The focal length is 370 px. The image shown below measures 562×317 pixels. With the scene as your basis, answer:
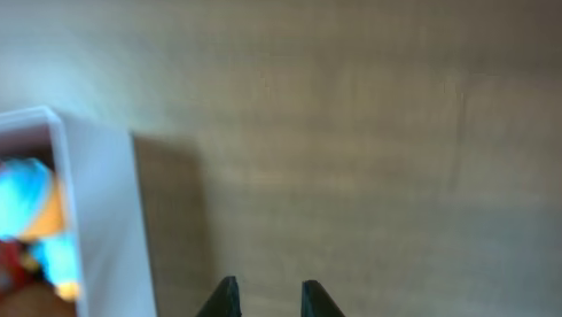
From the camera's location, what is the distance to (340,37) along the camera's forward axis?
0.296 metres

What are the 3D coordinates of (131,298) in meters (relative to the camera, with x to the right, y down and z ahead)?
(-0.109, 0.102, 0.269)

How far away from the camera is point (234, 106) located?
0.980 feet

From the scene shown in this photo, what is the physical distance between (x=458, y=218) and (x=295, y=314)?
142 mm

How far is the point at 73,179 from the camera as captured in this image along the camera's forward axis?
0.224 metres

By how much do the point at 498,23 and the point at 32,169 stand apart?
1.169 feet

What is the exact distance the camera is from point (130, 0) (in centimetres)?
31.3

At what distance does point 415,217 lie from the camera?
0.924 ft

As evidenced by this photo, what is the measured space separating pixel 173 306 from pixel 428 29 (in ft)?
0.968

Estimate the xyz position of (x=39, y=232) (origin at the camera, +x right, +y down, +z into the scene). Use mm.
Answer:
(-161, 49, 245)

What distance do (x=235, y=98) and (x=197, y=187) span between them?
7.8 centimetres

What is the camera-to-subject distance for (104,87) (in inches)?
12.15

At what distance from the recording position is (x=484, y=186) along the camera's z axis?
279 mm

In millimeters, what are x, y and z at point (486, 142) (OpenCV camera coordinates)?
(156, -12, 281)

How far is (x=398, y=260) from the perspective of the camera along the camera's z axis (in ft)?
0.919

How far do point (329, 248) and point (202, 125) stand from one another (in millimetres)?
139

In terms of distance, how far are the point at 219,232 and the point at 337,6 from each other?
0.666 ft

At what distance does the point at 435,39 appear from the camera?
290 millimetres

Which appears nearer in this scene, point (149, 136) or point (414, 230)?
point (414, 230)
